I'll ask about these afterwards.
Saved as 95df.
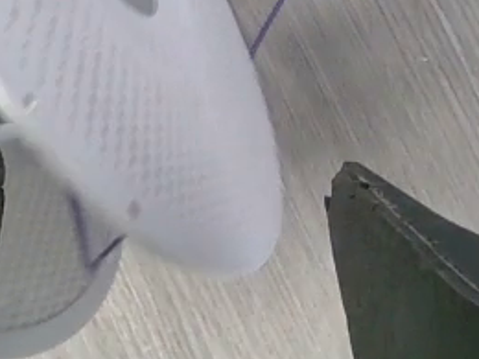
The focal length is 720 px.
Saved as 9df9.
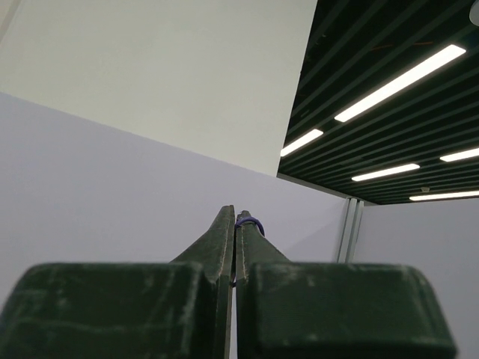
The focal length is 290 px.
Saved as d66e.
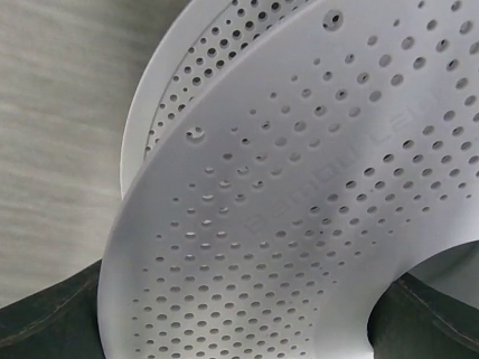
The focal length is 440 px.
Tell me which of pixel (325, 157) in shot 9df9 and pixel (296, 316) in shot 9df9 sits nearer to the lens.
The closer one is pixel (296, 316) in shot 9df9.

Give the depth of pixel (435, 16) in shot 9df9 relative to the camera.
Pixel (435, 16) in shot 9df9 sits about 166.4cm away.

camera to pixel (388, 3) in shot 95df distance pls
Somewhere near 29.5cm.

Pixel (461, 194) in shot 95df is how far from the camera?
Approximately 30.5cm.

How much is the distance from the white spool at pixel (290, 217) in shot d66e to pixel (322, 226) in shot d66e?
Just about 0.8cm.

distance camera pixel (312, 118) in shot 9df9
It's roughly 325.4cm from the lens.

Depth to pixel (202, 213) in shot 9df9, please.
Somewhere near 66.7cm.

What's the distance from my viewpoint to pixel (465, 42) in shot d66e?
7.9cm, roughly.

